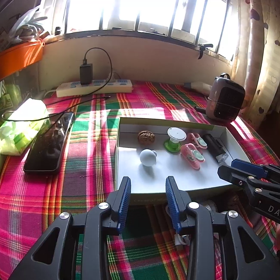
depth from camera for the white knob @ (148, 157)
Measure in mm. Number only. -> 192
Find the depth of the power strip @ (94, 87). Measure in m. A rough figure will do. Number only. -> 0.38
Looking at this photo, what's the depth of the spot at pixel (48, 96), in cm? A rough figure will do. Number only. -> 37
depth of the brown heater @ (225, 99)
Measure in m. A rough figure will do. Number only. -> 0.30
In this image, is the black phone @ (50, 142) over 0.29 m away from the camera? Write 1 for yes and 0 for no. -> 0
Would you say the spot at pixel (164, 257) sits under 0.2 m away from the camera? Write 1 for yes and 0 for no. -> 1
